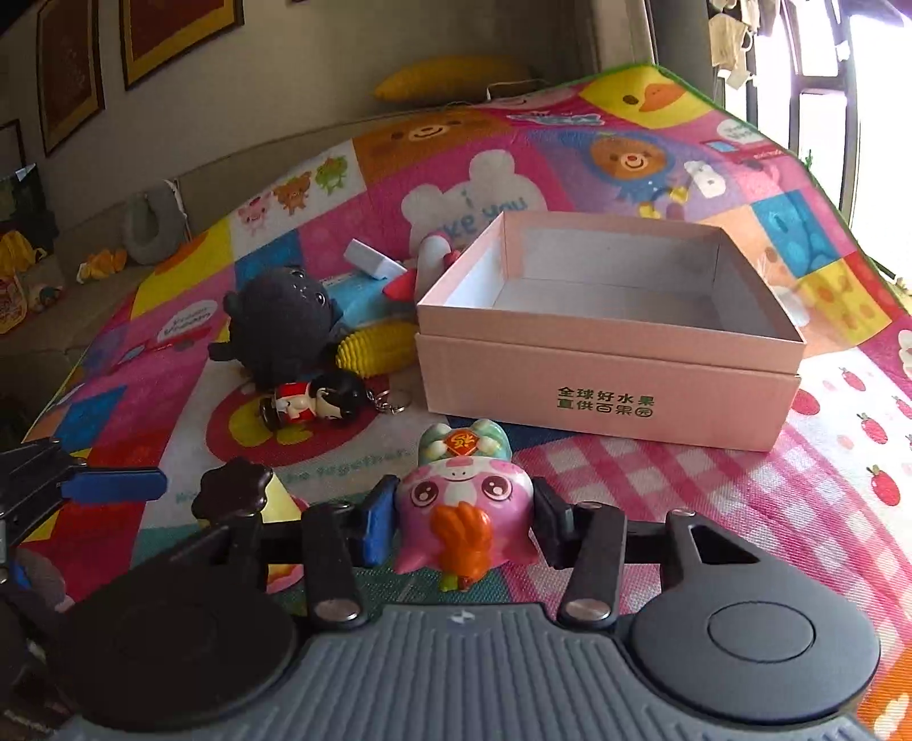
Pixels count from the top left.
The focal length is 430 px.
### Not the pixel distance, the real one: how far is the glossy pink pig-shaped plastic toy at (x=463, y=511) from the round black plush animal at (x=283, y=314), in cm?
About 19.2 cm

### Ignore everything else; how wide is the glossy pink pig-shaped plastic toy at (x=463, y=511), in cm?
About 3.6 cm

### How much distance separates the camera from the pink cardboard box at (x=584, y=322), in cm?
About 18.1 cm

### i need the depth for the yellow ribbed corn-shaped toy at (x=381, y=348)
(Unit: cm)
About 26.9 cm

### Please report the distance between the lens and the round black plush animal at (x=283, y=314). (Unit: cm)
About 24.3 cm

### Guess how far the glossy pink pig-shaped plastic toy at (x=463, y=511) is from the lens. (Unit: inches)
About 4.1 in

